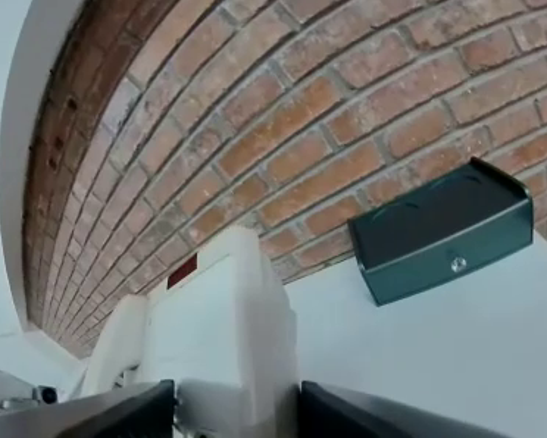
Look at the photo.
1. Is pixel x=249, y=68 nearer the camera than pixel x=285, y=387 is? Answer yes or no.
no
2. How far back from the lens is pixel x=278, y=71? (Unit: cm)
32.5
3. If I'm looking through this camera, how far away is pixel x=47, y=307? (Unit: cm)
92.9
4. Give me the depth of pixel x=378, y=340. (Unit: cm)
26.5
